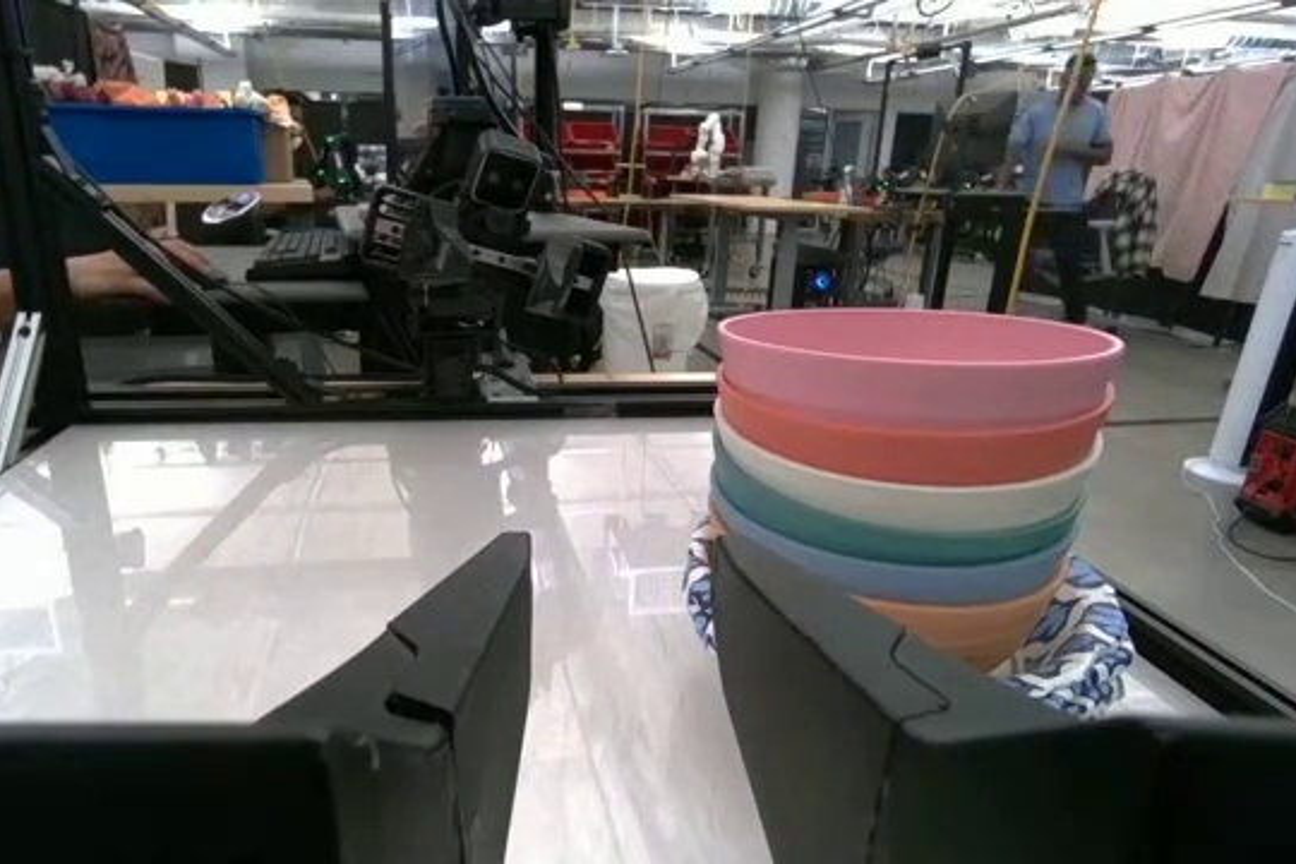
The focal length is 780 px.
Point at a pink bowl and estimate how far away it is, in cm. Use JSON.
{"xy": [906, 368], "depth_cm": 24.9}
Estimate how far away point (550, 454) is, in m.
0.711
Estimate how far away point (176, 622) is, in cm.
44.7
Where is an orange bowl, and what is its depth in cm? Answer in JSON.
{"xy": [927, 457], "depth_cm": 25.7}
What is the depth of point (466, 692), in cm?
6.4
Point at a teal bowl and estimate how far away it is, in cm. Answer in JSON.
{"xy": [841, 536], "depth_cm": 27.5}
